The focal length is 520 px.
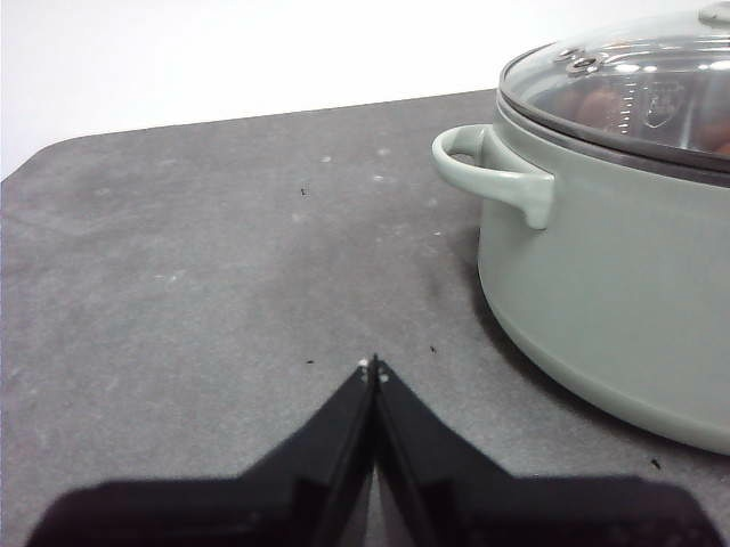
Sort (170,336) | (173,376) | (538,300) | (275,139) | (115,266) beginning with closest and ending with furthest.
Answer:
(538,300)
(173,376)
(170,336)
(115,266)
(275,139)

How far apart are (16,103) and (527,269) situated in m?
0.743

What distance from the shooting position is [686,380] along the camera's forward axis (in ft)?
0.660

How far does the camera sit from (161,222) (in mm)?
478

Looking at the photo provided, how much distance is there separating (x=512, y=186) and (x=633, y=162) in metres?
0.047

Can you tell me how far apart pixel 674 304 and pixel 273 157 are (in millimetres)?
486

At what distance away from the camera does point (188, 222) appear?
0.473 metres

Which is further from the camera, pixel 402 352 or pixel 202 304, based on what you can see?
pixel 202 304

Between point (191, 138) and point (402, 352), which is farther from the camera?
point (191, 138)

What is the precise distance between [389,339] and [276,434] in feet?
0.295

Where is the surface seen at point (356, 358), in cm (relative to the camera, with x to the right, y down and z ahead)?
(-1.0, 5.0, 30.6)

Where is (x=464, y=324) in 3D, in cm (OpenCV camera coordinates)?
(5.7, 3.1, 32.4)

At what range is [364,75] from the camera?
28.99 inches

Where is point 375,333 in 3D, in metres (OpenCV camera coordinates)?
(0.002, 0.037, 0.324)

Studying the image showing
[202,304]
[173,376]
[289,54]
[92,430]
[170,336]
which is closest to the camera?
[92,430]

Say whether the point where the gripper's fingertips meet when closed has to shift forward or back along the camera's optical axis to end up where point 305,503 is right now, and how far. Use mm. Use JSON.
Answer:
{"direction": "back", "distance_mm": 64}

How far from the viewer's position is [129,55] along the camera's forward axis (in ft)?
2.245

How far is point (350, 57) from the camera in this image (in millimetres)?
720

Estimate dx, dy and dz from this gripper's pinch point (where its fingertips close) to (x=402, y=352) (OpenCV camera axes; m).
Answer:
(0.016, 0.017, 0.184)

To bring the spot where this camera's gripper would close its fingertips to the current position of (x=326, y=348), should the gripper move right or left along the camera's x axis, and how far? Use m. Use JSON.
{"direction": "left", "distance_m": 0.029}

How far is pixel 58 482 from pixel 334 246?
9.39 inches

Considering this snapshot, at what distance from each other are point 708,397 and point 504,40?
655mm

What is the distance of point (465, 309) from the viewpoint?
33.5cm

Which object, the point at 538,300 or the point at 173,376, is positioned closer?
the point at 538,300

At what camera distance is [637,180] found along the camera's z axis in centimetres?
18.0

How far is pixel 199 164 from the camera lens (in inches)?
23.51

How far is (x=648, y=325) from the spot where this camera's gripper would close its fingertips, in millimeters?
131
